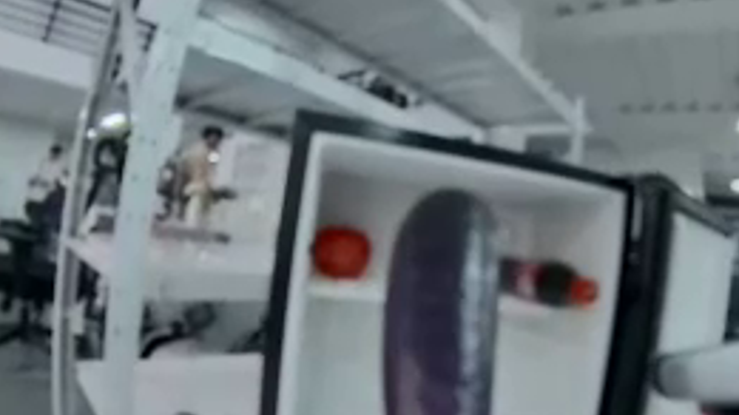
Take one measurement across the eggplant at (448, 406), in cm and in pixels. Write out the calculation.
True span ≈ 2.7 cm
Endpoints: (383, 405), (489, 407)
Span in pixels = √((489 − 383)² + (407 − 405)²) = 106 px
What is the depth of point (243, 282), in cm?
72.3
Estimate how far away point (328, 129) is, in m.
0.416
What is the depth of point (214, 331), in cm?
145.1
